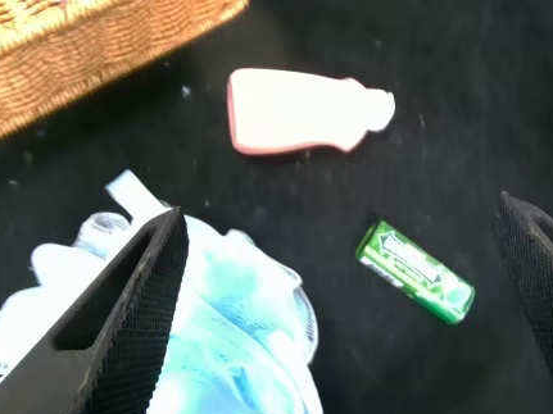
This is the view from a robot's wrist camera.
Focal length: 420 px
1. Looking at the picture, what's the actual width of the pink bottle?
Just about 47mm.
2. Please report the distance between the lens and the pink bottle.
About 262mm.
